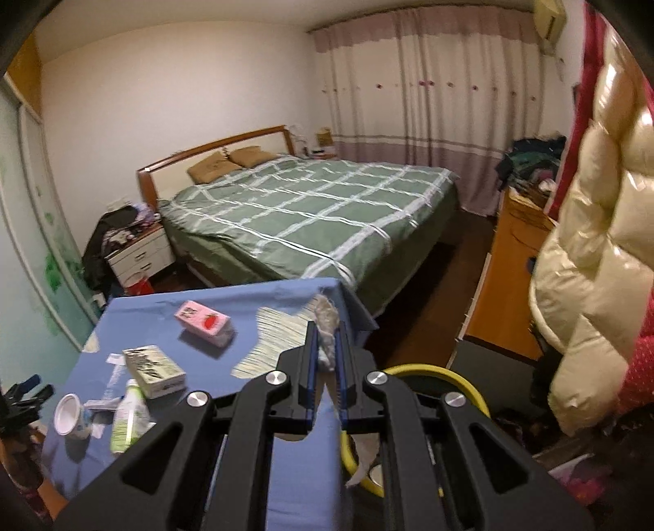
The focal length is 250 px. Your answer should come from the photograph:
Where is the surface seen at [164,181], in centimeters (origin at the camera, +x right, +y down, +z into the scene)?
(-154.0, -83.4, 197.5)

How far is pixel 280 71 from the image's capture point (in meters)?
2.478

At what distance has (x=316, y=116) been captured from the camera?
315.5 cm

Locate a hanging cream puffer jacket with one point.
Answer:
(593, 286)

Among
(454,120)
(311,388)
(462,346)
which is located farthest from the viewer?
(454,120)

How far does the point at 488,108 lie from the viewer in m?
1.771

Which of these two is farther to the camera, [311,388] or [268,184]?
[268,184]

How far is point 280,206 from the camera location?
147.4 centimetres

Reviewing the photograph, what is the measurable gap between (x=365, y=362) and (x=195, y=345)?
426mm

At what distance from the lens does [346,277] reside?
852 millimetres

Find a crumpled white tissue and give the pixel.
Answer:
(326, 327)

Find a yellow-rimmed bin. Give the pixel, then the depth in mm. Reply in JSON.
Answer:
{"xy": [458, 378], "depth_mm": 344}

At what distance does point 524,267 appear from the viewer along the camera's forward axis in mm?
724

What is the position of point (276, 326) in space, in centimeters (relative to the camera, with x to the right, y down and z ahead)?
(-8.5, 10.4, 43.8)

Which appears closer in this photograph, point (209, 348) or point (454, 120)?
point (209, 348)

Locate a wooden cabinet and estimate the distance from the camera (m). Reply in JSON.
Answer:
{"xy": [507, 278], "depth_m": 0.703}

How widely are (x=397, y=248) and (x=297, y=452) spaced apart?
1015mm

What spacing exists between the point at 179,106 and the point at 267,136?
46.16 inches

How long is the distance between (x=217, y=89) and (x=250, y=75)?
0.489m

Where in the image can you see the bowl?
(70, 415)

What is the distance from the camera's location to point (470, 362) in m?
0.578

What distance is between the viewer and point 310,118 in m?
3.101
